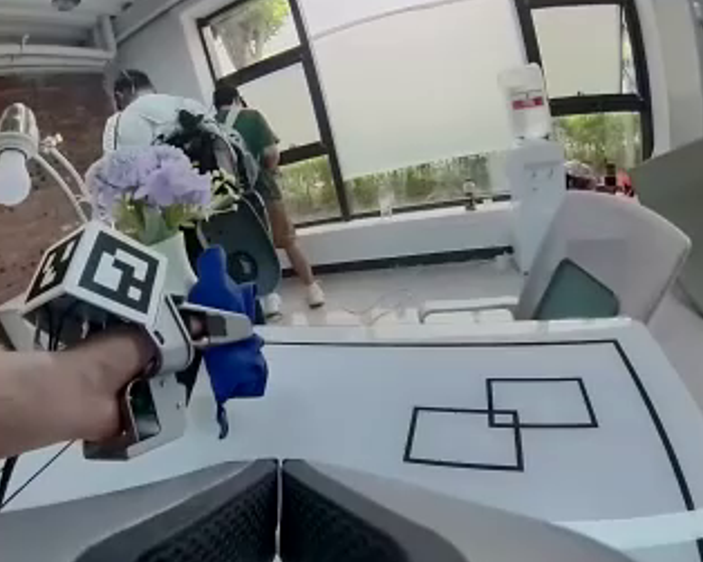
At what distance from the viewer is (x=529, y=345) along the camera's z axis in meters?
0.381

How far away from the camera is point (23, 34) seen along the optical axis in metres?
1.672

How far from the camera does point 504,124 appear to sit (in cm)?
246.8

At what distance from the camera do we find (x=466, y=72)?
2384mm

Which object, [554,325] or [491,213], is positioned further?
[491,213]

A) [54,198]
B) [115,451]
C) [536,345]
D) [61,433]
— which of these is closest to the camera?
[61,433]

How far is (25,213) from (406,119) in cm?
314.8

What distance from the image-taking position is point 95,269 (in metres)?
0.181

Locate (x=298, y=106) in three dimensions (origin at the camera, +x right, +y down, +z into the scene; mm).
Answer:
(-413, -1514, 2739)

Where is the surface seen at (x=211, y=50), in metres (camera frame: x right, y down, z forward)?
(-1.199, -2.155, 2.619)

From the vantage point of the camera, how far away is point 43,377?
0.473ft

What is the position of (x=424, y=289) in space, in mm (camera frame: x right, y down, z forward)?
(516, 61, 2411)

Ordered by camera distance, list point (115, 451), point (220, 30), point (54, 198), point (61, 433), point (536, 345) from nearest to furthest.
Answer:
point (61, 433), point (115, 451), point (536, 345), point (54, 198), point (220, 30)

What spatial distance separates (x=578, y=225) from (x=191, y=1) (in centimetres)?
327.2

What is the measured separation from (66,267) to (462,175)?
2875 mm

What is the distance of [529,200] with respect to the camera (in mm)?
2089

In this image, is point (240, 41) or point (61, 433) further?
point (240, 41)

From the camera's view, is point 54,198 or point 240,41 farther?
point 240,41

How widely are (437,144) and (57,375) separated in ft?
9.428

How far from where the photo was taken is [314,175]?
293.1cm

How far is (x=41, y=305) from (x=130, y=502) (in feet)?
0.611

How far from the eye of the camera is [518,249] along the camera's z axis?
7.723 feet

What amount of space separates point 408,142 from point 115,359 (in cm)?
283.1
